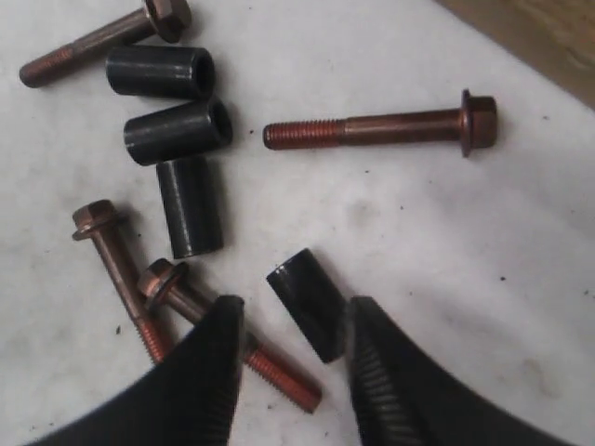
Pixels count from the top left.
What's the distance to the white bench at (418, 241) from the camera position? Roughly 6.0 inches from the viewpoint.
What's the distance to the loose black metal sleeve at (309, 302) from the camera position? Roughly 5.8 inches from the viewpoint.
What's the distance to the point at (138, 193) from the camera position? Roughly 7.0 inches from the viewpoint.
